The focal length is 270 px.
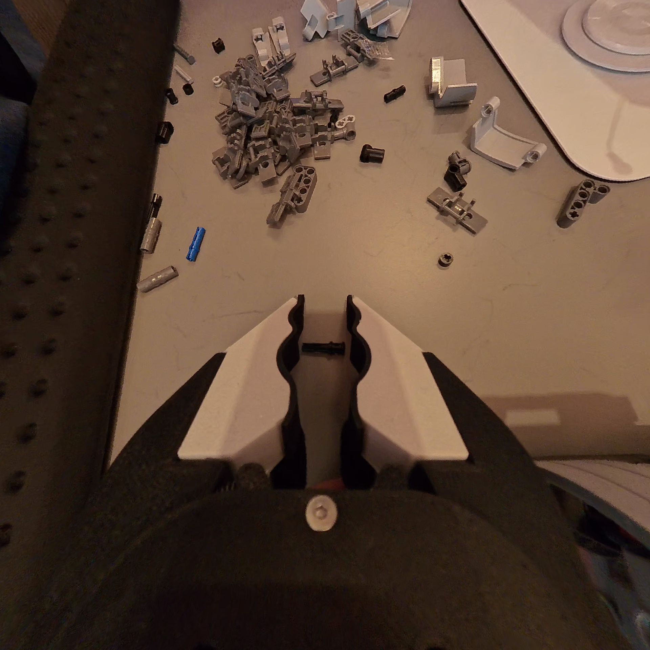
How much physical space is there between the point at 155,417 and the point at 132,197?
0.590 ft

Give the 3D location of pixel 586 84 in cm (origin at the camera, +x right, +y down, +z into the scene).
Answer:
(17.8, -16.4, 18.6)

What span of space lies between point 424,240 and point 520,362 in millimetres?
87

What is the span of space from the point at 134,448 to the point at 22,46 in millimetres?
359

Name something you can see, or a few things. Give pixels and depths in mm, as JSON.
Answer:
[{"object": "small round bush", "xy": [445, 259], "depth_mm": 164}, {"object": "grey tube", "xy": [157, 279], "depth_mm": 173}, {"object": "pale curved panel", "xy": [503, 144], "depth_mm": 181}, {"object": "grey three-hole beam", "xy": [580, 201], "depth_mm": 158}, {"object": "black studded strip", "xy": [70, 211], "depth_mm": 174}, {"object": "thin black pin", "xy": [323, 347], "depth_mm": 152}]

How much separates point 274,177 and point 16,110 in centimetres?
20.3

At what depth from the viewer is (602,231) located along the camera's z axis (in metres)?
0.159

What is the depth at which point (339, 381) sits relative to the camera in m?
0.151

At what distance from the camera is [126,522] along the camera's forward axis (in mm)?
51

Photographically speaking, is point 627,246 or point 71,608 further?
point 627,246

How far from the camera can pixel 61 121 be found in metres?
0.198

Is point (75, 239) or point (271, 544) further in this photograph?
point (75, 239)

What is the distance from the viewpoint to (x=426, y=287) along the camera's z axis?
161 millimetres

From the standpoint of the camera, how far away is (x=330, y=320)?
0.161 m

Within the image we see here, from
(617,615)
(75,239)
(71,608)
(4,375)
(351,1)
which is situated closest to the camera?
(71,608)

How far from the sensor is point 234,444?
0.213ft

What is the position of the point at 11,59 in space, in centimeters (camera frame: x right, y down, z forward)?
(-23.7, -20.0, 20.6)

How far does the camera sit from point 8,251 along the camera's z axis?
0.555 feet
